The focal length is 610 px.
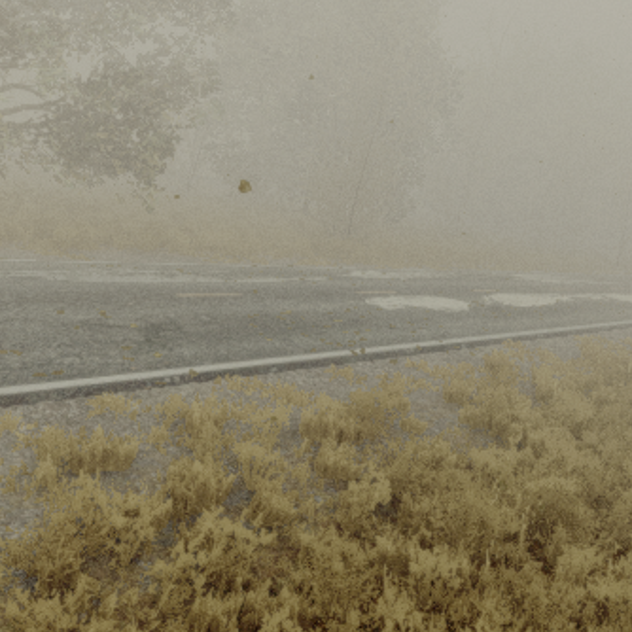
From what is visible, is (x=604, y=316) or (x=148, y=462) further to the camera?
(x=604, y=316)

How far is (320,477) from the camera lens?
7.30 metres

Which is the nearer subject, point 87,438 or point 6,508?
point 6,508

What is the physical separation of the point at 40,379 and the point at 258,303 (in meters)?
5.58

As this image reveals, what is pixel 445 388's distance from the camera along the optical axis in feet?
33.0

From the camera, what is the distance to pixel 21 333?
31.9 ft

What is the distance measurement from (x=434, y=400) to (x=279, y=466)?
3.76m

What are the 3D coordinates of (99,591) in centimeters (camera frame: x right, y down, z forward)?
(-163, 208, 535)

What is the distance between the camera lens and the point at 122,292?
1269cm

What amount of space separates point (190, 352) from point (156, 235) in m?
10.4

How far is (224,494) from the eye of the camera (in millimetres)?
6546

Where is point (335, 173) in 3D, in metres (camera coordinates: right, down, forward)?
(0.96, -6.64, 27.30)

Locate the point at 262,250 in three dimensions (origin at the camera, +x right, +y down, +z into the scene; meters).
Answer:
(-1.86, -2.47, 22.26)

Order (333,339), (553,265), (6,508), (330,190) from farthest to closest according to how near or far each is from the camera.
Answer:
(553,265) → (330,190) → (333,339) → (6,508)

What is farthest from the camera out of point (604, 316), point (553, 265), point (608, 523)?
point (553, 265)

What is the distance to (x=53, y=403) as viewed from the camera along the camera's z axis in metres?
8.11

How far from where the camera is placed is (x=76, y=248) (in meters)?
17.6

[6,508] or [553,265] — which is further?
[553,265]

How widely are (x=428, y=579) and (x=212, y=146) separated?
3121cm

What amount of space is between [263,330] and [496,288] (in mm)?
11374

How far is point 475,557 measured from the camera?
20.6 ft

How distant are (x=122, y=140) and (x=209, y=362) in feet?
35.0

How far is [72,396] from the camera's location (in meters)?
8.34
